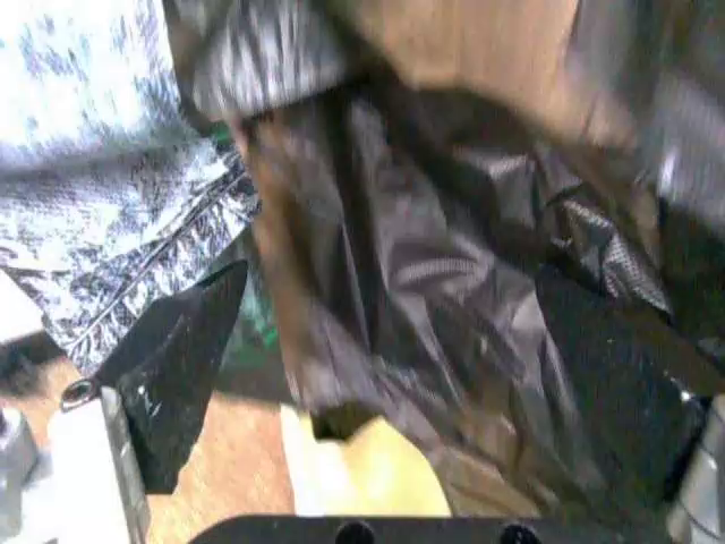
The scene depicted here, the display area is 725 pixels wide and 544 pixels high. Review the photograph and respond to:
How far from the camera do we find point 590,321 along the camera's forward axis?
9.7cm
